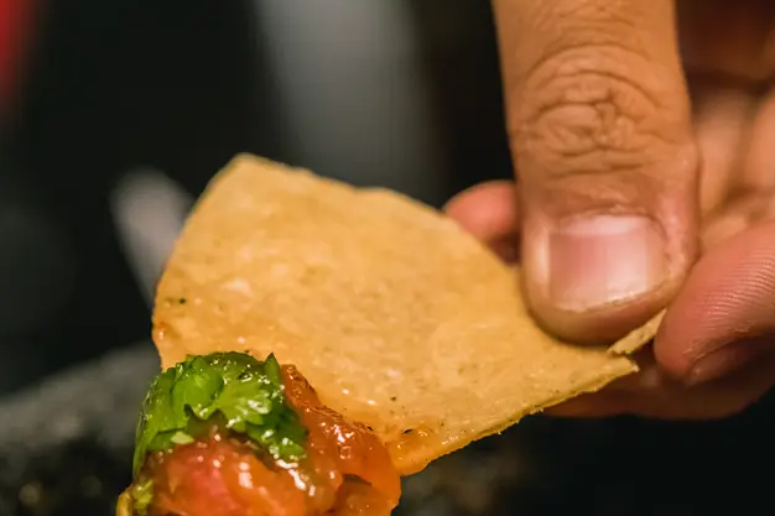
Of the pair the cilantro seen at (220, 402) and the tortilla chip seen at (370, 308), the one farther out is the tortilla chip.
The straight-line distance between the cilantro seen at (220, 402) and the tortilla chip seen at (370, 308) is 0.05 m.
